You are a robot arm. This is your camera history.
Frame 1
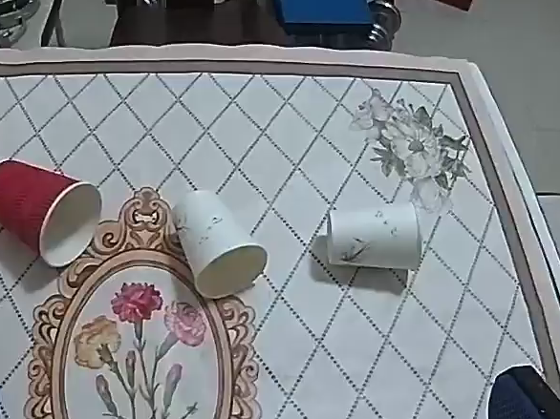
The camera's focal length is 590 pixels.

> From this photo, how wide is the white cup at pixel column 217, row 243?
~2.4 inches
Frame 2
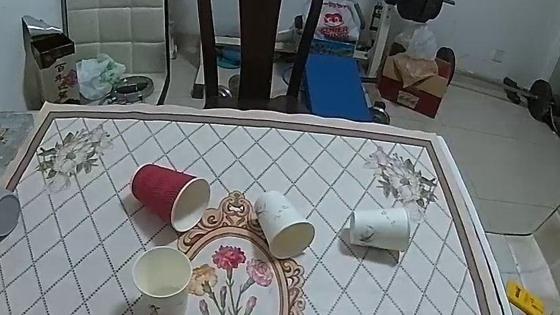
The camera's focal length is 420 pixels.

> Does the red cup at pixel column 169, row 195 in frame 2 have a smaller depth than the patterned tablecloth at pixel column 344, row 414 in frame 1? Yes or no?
no
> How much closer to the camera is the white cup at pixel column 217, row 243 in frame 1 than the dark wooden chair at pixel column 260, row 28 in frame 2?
30.9 inches
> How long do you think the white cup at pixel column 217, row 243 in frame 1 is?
~4.3 inches
